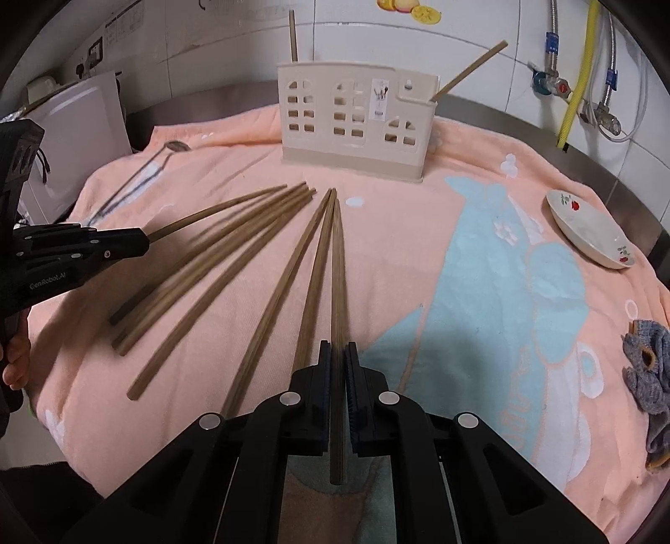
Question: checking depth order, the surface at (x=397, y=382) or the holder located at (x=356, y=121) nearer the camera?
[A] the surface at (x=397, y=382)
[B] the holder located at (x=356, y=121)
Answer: [A] the surface at (x=397, y=382)

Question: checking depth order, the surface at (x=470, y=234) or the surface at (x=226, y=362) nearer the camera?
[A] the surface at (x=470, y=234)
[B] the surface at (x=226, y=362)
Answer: [B] the surface at (x=226, y=362)

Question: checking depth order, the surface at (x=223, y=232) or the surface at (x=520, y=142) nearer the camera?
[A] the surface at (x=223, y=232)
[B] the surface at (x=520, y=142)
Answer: [A] the surface at (x=223, y=232)

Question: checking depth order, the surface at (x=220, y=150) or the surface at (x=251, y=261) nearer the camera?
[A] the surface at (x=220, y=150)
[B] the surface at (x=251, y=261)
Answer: [B] the surface at (x=251, y=261)

